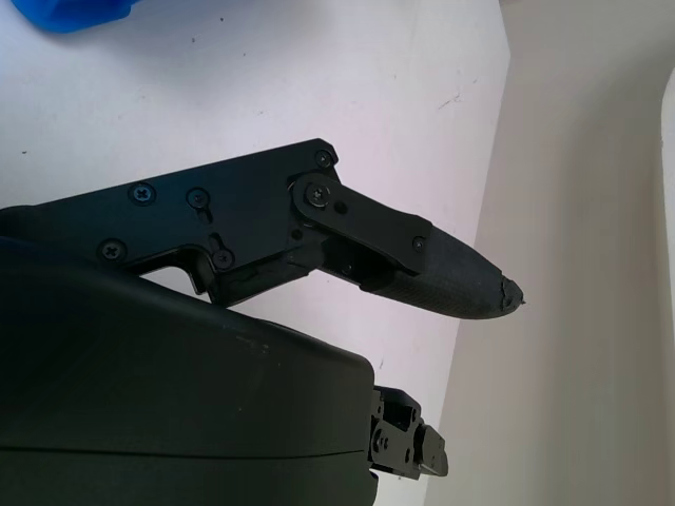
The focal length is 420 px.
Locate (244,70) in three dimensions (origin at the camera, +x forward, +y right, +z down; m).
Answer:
(0.225, -0.056, -0.100)

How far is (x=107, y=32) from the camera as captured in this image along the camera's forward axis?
0.168 metres

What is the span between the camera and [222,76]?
21.3 centimetres

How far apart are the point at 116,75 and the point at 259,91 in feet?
0.265

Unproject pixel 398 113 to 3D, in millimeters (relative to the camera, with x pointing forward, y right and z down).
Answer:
(363, 45, -124)

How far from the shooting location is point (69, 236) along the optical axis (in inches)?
2.46

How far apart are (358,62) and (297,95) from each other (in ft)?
0.255

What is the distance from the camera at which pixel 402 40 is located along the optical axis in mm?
364

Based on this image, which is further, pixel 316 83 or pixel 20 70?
pixel 316 83

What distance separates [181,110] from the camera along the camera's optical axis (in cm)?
19.6

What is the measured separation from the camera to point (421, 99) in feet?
1.309

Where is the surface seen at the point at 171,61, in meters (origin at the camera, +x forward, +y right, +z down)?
(0.191, -0.081, -0.089)

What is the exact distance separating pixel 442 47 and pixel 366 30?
0.149 m

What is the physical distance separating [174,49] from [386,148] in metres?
0.195

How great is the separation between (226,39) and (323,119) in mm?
84

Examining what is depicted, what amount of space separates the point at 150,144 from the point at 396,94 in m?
0.235

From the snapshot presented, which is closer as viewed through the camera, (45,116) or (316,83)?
(45,116)

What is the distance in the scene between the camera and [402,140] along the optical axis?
0.371 m

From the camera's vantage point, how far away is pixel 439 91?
43.0 cm

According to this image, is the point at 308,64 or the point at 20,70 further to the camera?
the point at 308,64

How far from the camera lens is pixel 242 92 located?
22.5cm
